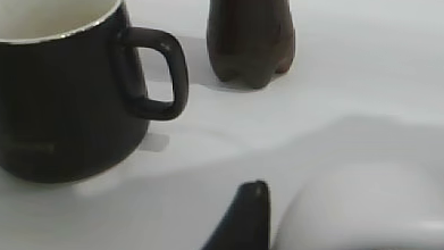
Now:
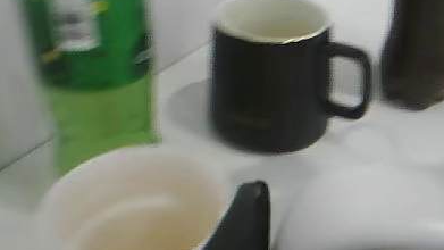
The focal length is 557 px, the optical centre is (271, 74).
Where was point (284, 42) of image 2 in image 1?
[59, 38]
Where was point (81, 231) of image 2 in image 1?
out of view
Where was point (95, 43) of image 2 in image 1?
out of view
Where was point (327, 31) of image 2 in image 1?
[119, 14]
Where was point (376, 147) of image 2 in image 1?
[211, 142]
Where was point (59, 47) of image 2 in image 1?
out of view
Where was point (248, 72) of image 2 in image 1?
[17, 85]
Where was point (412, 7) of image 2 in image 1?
out of view
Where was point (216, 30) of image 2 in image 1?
out of view
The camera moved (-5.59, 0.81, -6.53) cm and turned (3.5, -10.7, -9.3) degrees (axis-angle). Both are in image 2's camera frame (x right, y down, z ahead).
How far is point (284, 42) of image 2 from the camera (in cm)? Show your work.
In image 1: (59, 38)
Lens distortion: small
Corrected for the turn = (59, 38) rotated by (-3.5, 10.7, 9.3) degrees = (177, 49)
Disparity in x = 177 - 284 = -107 px
Pixels from centre = 177 - 271 = -94 px
Depth = (focal length · move right - pixels from centre · move ahead) / disparity = (557 · (-5.59) - (-94) · (-6.53)) / (-107) = (-3113.63 - 613.82) / (-107) = -3727.45 / (-107) = 34.8 cm
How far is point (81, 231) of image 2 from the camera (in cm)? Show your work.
In image 1: out of view, so can't triangulate
Depth ≈ 23.1 cm
